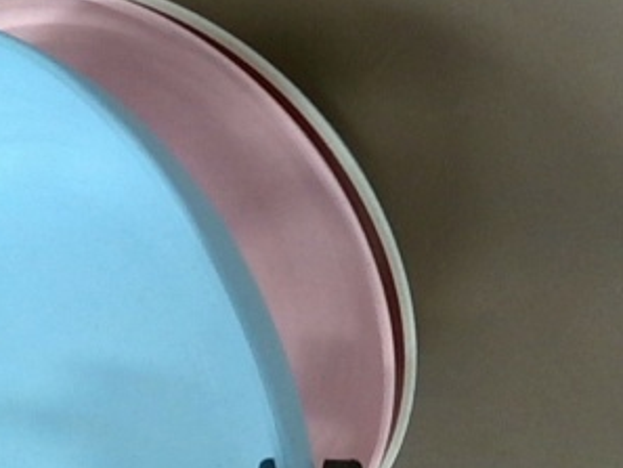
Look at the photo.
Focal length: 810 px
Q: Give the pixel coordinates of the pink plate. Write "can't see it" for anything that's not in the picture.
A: (x=256, y=185)
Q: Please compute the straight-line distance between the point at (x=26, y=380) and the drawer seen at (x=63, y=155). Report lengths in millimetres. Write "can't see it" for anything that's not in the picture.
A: can't see it
